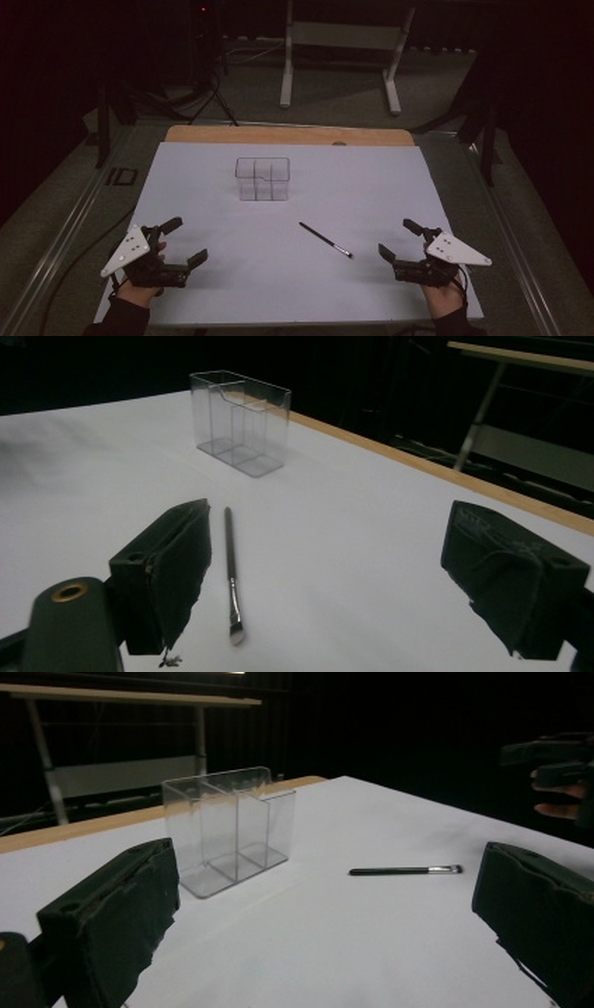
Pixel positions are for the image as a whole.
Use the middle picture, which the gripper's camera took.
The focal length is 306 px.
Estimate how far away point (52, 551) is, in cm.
25.4
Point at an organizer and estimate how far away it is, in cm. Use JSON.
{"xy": [241, 420], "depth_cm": 35.7}
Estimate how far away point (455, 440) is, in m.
1.939
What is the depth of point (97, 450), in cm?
40.6
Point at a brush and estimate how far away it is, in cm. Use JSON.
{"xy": [231, 574], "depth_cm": 25.2}
